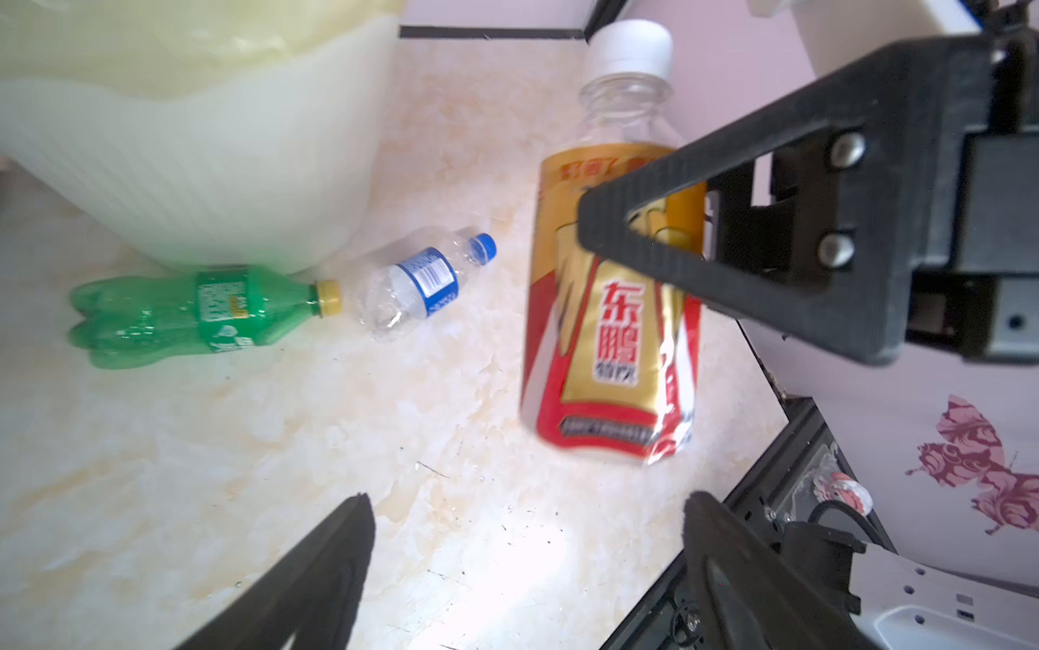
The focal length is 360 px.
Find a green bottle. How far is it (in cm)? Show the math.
Position in the image: (232, 307)
Opposite edges: (199, 272), (209, 352)
Span in the image = √((209 − 199)² + (352 − 272)²) = 81 px
Physical span ≈ 5.6 cm
Depth = focal length × physical span ÷ span in the image = 360 × 5.6 ÷ 81 = 24.9 cm
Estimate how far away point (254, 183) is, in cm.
20.9
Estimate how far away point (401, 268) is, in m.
0.34
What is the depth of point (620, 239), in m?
0.10
